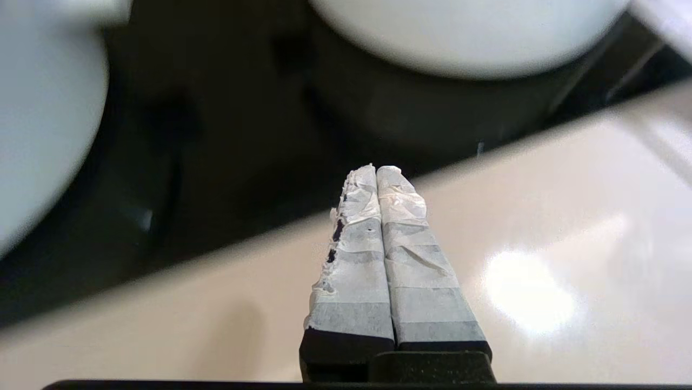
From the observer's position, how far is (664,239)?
25.5 cm

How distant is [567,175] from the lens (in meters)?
0.286

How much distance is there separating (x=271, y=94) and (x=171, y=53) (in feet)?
0.343

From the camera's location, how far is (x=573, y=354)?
0.724 feet

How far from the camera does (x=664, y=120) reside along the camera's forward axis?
1.012 ft

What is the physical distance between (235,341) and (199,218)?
89 millimetres

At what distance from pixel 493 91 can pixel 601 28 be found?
9.9 cm

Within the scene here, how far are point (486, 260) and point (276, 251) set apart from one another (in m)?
0.147

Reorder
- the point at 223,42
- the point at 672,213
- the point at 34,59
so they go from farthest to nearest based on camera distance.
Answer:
the point at 223,42 > the point at 672,213 > the point at 34,59

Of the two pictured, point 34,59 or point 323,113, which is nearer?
point 34,59

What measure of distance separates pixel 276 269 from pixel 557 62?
1.015ft

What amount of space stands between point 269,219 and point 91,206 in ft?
0.419

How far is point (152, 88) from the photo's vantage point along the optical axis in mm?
300

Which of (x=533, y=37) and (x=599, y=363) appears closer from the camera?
(x=599, y=363)

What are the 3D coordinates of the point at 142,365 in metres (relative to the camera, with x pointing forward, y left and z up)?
(0.205, 0.120, -0.097)

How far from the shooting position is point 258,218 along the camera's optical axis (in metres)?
0.252

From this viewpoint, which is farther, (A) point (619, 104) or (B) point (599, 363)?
(A) point (619, 104)

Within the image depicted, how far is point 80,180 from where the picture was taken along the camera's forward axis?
0.845 feet

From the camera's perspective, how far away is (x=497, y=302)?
0.766 ft

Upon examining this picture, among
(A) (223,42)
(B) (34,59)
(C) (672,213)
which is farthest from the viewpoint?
(A) (223,42)

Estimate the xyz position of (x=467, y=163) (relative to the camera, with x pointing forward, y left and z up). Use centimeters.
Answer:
(28.4, -9.8, 2.9)

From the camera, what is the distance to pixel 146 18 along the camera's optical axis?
0.336 m

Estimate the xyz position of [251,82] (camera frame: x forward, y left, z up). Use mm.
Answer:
(308, 84, 103)
